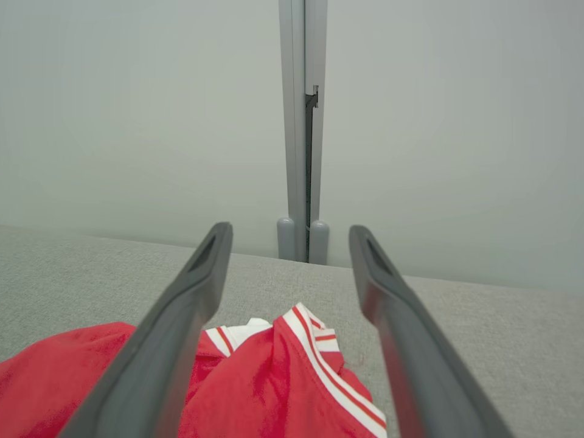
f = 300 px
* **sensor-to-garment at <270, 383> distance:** 17.4 centimeters
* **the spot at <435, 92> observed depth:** 42.2 centimeters
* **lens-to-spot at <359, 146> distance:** 49.5 centimeters
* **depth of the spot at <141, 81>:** 51.5 centimeters
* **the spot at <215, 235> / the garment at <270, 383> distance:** 12.1 centimeters
